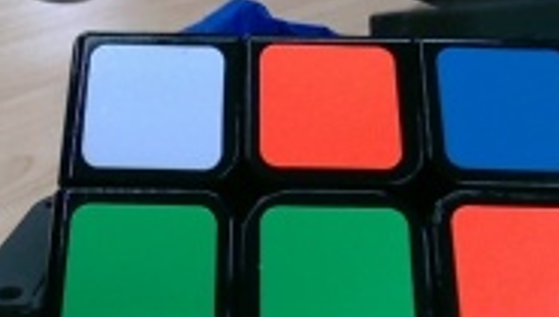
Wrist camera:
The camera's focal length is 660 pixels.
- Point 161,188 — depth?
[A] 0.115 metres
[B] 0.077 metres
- [B]
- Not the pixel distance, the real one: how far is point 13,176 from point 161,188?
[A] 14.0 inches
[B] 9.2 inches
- [B]
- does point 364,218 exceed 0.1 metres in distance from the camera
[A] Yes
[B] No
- [B]
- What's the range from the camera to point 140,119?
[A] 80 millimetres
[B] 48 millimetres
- [A]
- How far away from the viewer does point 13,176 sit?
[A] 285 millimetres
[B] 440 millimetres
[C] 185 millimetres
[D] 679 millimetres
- [A]
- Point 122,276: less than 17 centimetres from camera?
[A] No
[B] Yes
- [B]
